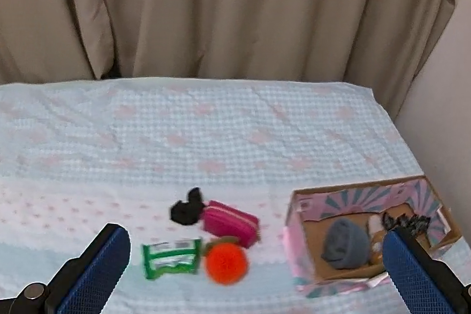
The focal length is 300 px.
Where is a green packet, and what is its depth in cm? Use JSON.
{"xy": [172, 257], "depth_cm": 48.7}
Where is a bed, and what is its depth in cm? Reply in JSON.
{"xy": [208, 146], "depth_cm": 70.9}
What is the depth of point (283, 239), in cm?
56.3
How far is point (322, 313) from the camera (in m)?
0.457
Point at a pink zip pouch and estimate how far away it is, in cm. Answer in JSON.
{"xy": [231, 222], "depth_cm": 51.1}
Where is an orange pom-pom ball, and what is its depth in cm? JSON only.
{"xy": [226, 261], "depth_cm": 47.5}
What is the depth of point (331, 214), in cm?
58.4
